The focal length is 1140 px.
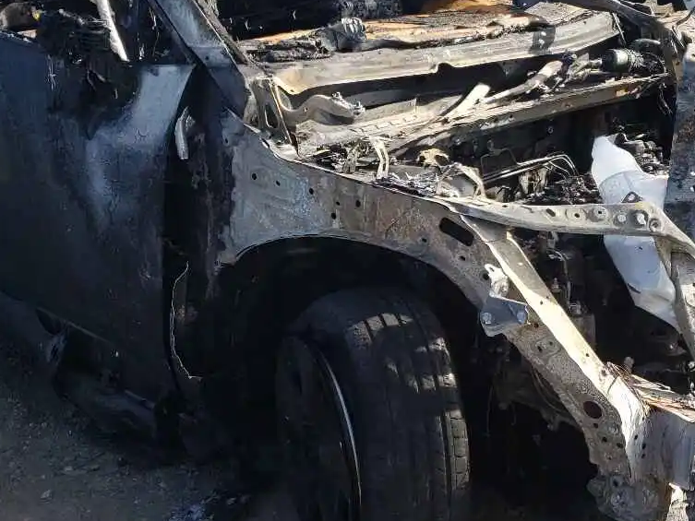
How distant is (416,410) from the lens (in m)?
2.73

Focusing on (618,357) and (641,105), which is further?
(641,105)

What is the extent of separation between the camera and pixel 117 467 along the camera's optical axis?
150 inches

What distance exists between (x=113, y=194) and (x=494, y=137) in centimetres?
116

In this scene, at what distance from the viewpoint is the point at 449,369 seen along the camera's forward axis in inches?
109

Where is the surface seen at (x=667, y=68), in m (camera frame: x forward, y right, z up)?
(3.66, 1.04, 0.62)

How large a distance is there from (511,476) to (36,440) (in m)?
1.76

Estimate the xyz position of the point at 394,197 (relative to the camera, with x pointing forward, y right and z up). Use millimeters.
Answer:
(2661, 110, 148)

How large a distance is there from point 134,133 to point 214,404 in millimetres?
814

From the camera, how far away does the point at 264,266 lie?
3115mm

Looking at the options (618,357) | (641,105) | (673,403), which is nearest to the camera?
(673,403)

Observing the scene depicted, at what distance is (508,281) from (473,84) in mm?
1083

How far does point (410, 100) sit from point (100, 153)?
91cm

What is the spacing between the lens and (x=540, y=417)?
10.0 feet

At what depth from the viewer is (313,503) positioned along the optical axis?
303 cm

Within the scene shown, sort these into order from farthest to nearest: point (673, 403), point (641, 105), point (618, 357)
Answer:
point (641, 105) → point (618, 357) → point (673, 403)

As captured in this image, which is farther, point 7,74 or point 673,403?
point 7,74

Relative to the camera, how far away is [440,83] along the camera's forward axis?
3.38 meters

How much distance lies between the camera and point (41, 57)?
11.3ft

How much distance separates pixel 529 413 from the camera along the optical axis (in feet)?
10.1

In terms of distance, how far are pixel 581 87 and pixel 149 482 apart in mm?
1846

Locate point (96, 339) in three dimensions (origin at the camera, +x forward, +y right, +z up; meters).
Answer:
(3.50, -0.77, -0.24)
